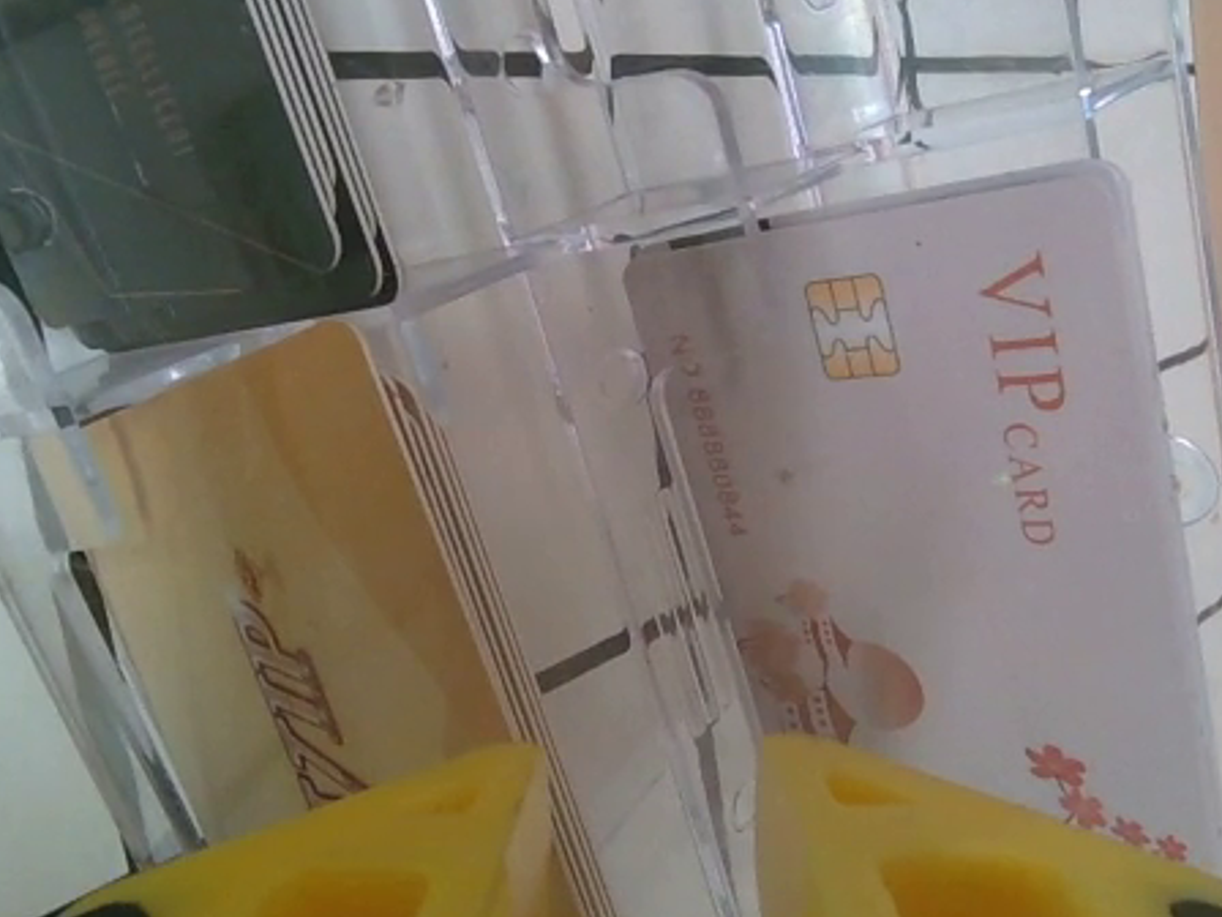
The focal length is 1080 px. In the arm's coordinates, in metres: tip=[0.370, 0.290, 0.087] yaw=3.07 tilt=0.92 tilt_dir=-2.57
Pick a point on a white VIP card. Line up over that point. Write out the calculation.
White VIP card: at (909, 388)
Going straight down, the gripper lands at: (261, 678)
Error right in the picture: about 0.034 m
Error up in the picture: about 0.035 m
Picture right, in the arm's axes = (cos(yaw), sin(yaw)) = (cos(3.07), sin(3.07)) = (-0.997, 0.072)
Picture up, in the arm's axes = (-sin(yaw), cos(yaw)) = (-0.072, -0.997)
Move = error right * picture right + error up * picture up = 0.034 * (-0.997, 0.072) + 0.035 * (-0.072, -0.997) = (-0.036, -0.032) m
Goal = tip + move = (0.370, 0.290) + (-0.036, -0.032) = (0.334, 0.258) m
Distance to move = sqrt((-0.036)^2 + (-0.032)^2) = 0.048 m
Lined up before the move (within 0.02 m)? 0.048 >= 0.02, so no
